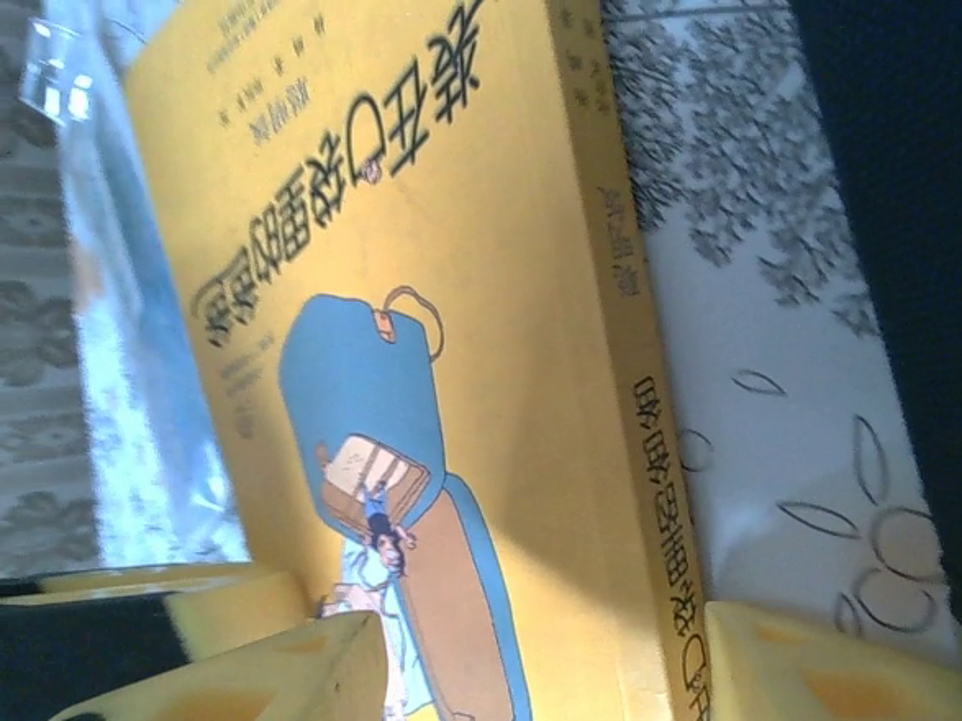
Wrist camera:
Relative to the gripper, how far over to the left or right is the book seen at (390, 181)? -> Left: 1.0 inches
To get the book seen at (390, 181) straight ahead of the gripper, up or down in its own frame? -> Up
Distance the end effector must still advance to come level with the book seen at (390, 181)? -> 2.0 inches
